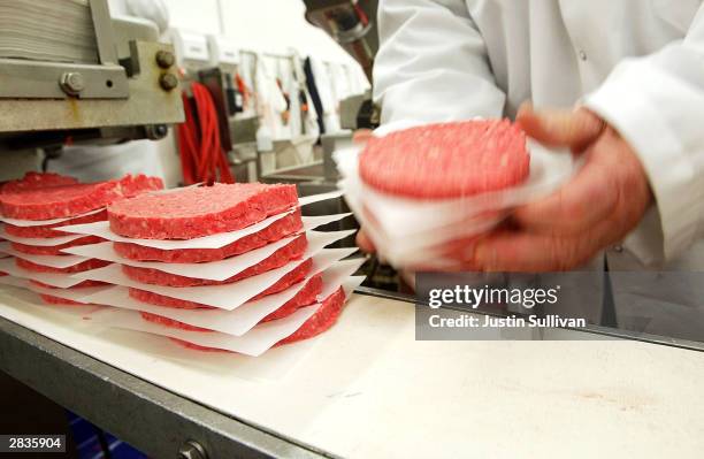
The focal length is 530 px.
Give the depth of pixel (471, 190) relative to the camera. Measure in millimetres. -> About 233 mm from the camera.
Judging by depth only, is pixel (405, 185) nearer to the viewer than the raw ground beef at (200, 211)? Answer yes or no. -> Yes
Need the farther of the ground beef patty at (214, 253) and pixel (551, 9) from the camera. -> Pixel (551, 9) lies farther out.
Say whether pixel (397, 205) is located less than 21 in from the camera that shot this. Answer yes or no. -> Yes
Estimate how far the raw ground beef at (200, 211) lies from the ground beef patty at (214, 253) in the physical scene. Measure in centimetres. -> I'd say 2.7 cm.
